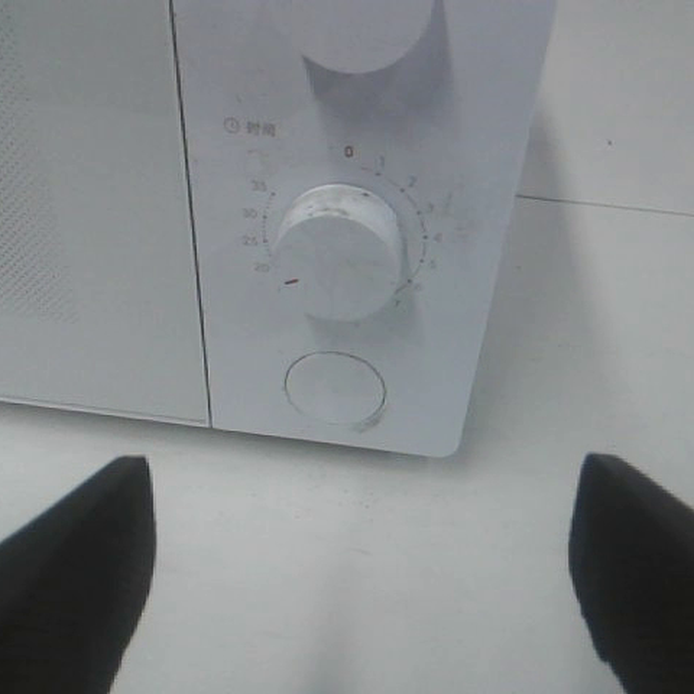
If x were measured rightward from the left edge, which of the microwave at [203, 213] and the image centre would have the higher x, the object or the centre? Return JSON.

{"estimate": "the centre"}

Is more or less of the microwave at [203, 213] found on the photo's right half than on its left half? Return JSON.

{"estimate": "less"}

